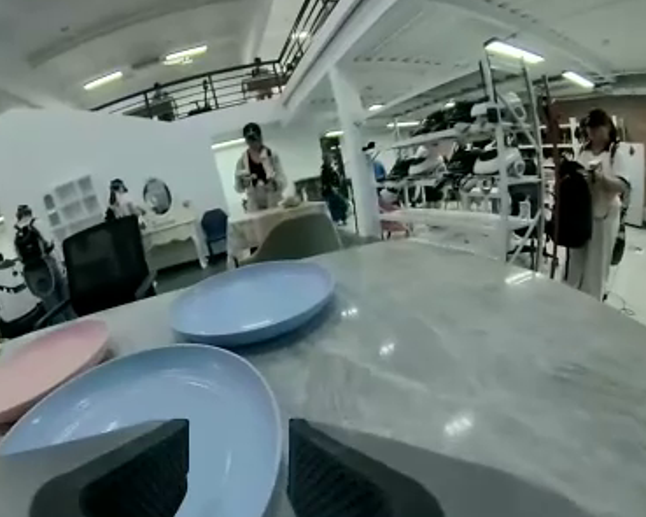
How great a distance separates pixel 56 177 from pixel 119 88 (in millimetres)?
4974

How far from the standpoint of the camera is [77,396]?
0.512 ft

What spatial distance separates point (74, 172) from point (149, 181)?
1209 millimetres

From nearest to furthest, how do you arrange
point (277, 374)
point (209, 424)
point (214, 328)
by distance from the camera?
point (209, 424) → point (277, 374) → point (214, 328)

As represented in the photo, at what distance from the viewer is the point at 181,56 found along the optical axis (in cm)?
602.9

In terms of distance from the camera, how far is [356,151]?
135.56 inches

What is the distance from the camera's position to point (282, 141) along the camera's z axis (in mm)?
5995

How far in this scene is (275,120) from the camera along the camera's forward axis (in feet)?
17.165

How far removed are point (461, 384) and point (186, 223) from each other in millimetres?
3938

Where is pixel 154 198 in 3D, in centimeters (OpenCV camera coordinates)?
(-244.2, -97.7, 342.0)

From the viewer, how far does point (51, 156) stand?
253.0 cm

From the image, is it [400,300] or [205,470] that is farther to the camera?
[400,300]

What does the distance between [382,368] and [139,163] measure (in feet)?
14.165

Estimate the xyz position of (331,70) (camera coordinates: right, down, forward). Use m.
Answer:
(0.246, -2.434, 3.260)

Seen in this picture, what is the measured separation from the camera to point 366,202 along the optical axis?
12.021ft

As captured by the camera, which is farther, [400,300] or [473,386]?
[400,300]

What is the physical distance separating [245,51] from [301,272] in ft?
28.631

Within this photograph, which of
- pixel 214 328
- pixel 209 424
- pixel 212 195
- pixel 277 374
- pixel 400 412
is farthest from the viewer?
pixel 212 195

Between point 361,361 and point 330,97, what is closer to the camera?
point 361,361

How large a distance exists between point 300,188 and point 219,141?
215.1 cm

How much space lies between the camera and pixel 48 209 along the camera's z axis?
2.605m

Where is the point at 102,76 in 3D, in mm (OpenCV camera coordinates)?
(-5609, -5493, 5069)

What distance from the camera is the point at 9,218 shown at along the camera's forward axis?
228.9 centimetres
